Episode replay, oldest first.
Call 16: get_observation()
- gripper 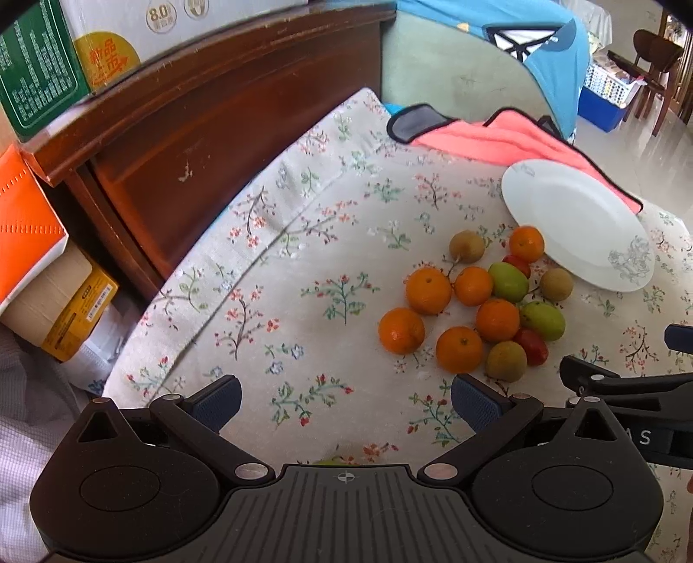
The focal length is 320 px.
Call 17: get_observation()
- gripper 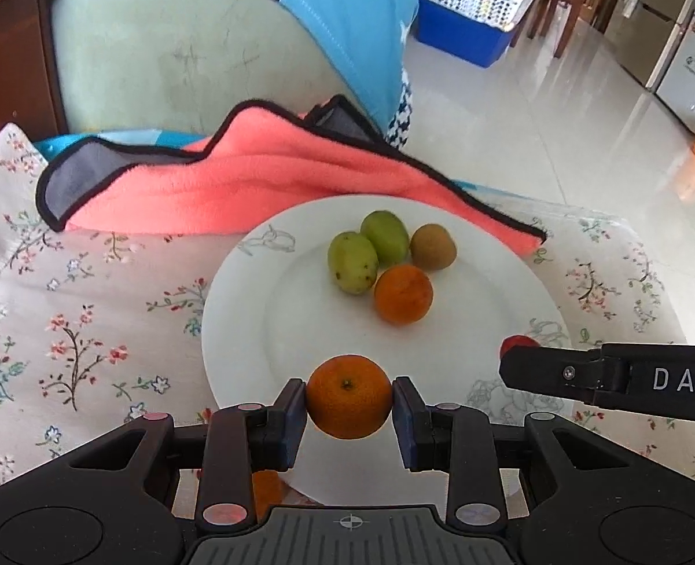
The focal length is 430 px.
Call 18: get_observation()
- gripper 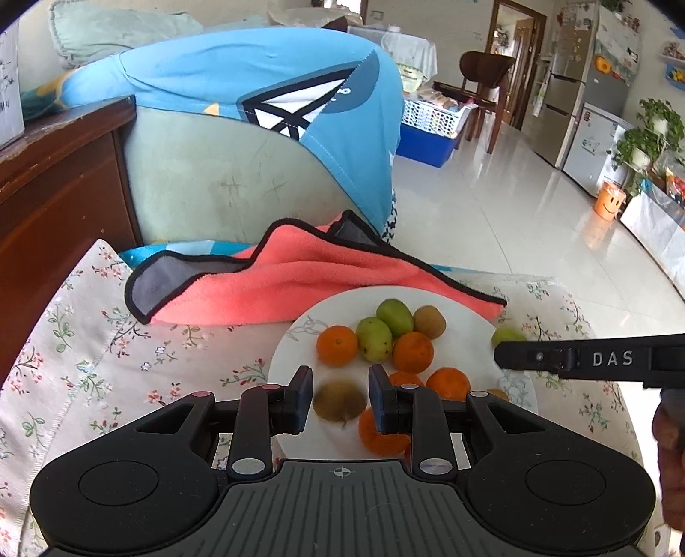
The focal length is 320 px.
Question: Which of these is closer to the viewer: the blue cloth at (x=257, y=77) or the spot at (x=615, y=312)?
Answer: the blue cloth at (x=257, y=77)

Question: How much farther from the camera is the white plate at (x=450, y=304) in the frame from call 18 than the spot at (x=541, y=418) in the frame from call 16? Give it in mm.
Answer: 205 millimetres

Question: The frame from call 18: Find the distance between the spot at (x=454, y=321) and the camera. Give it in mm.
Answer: about 273 millimetres

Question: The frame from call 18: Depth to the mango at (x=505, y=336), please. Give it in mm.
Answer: about 199 millimetres

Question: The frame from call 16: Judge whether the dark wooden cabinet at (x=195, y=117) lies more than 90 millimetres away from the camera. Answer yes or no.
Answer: yes

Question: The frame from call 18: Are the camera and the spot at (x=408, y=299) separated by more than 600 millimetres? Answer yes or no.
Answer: no

